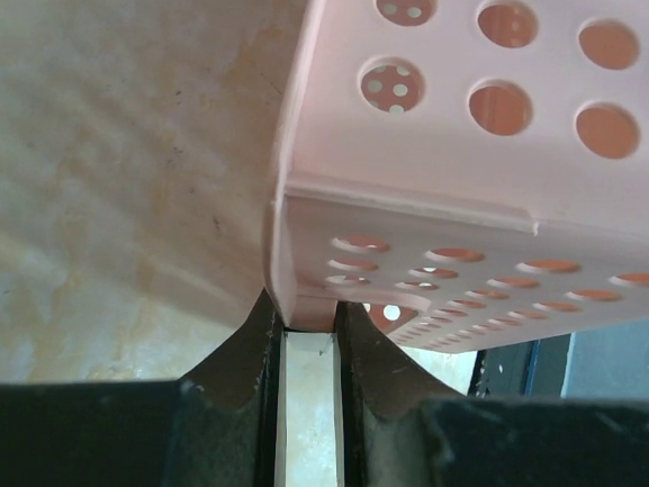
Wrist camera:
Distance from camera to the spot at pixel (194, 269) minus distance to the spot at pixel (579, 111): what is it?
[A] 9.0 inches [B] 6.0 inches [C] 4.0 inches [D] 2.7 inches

B

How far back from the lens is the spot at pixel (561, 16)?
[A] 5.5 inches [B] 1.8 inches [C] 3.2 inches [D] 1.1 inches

C

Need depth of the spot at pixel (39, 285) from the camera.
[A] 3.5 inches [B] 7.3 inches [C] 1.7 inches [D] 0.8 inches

B

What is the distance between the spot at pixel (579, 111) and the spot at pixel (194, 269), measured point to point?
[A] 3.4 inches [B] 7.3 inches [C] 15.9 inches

B

